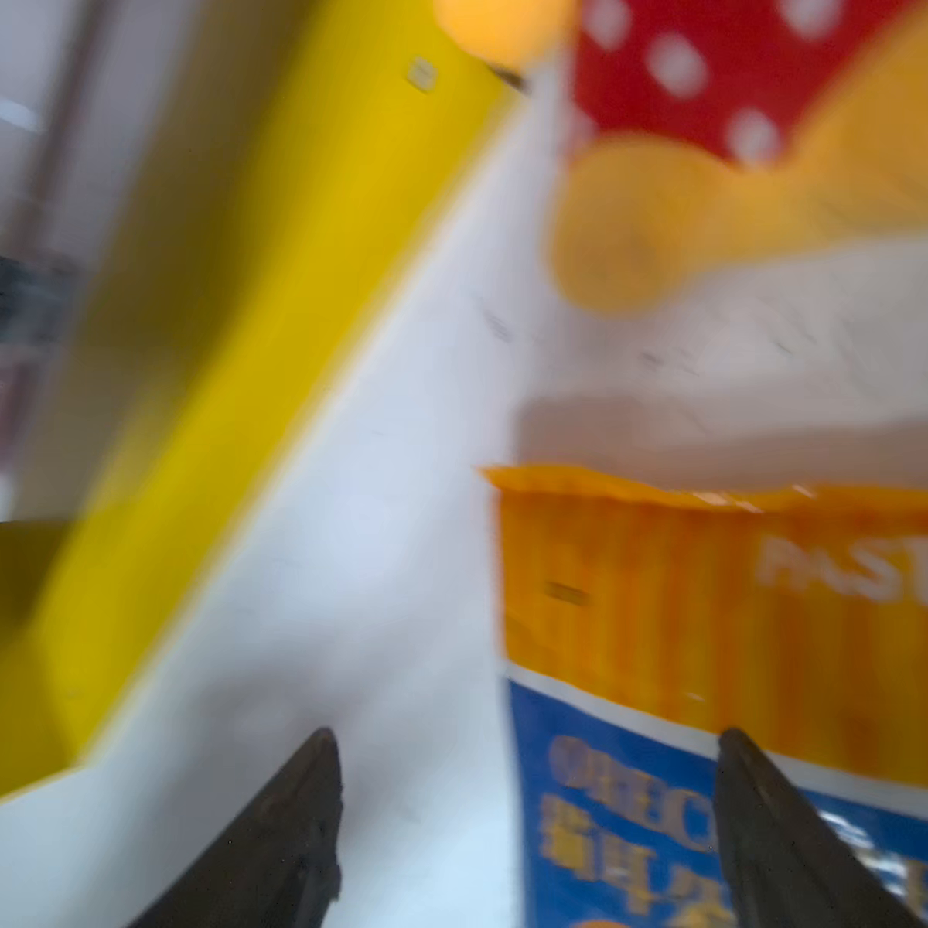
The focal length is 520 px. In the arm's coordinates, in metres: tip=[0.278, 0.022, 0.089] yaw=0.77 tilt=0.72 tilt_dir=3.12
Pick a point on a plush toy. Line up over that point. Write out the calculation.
Plush toy: at (782, 127)
Where the gripper would land: (614, 672)
Offset right in the image: about 0.042 m
Offset up in the image: about 0.107 m
Image right, in the arm's axes = (cos(yaw), sin(yaw)) = (cos(0.77), sin(0.77)) = (0.718, 0.696)
Image up, in the arm's axes = (-sin(yaw), cos(yaw)) = (-0.696, 0.718)
Move = offset right * image right + offset up * image up = 0.042 * (0.718, 0.696) + 0.107 * (-0.696, 0.718) = (-0.044, 0.106) m
Target = tip + move = (0.278, 0.022) + (-0.044, 0.106) = (0.234, 0.128) m
Distance to move = sqrt((-0.044)^2 + 0.106^2) = 0.115 m
Lined up to begin with (within 0.02 m)? 0.115 >= 0.02, so no
